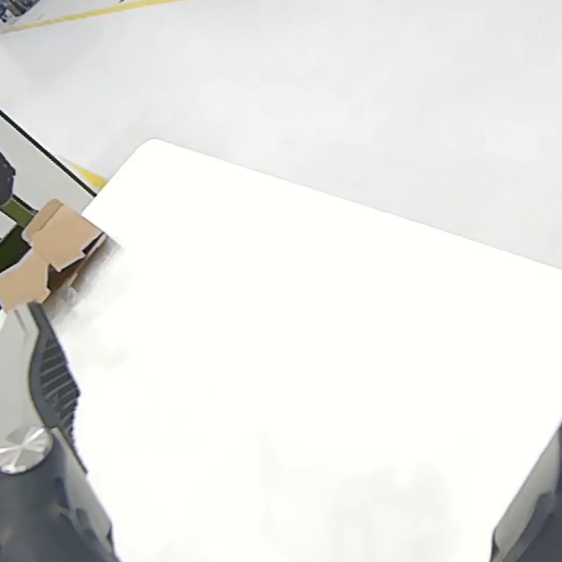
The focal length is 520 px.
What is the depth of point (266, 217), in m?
0.519
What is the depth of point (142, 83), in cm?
268.8
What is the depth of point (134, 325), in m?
0.533
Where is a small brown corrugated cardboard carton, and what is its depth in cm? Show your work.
Pixel: (59, 239)
Edge pixels: (1, 307), (79, 215)
Size in the image = √((79 - 1)² + (307 - 215)²) = 121 px
Actual size ≈ 15.5 cm
Distance = focal length × actual size / size in the image = 520 × 15.5 / 121 = 66.6 cm
